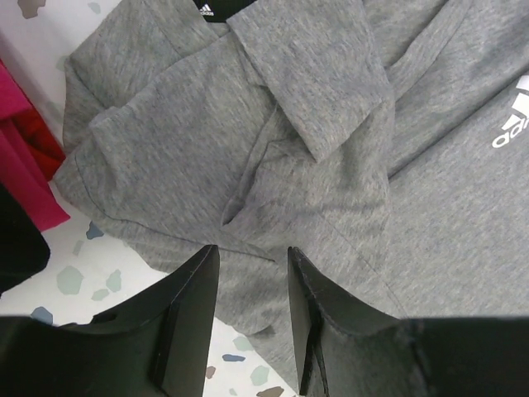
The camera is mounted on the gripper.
For alignment with the small white logo at [517, 124], the direction of travel is right.
Only counting the approach direction, the small white logo at [517, 124] is forward of the fingertip plane by 8.5cm.
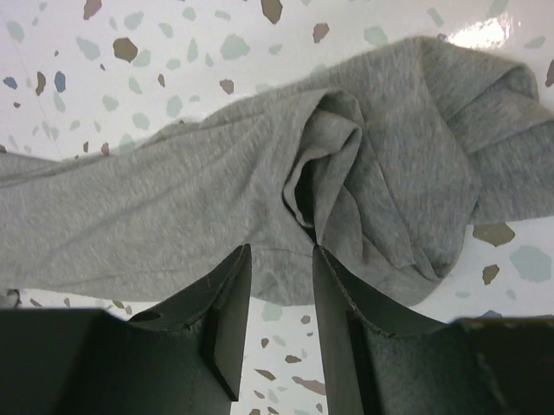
For alignment with the grey cloth at [420, 140], the direction of travel is right.
Only counting the approach direction, the grey cloth at [420, 140] is forward of the fingertip plane by 5.8cm.
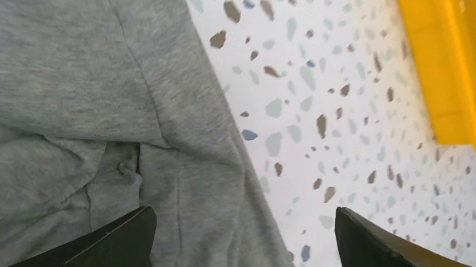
For alignment with the grey cloth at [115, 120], the direction of travel is left.
Only counting the approach direction, the grey cloth is forward of the fingertip plane by 5.1cm.
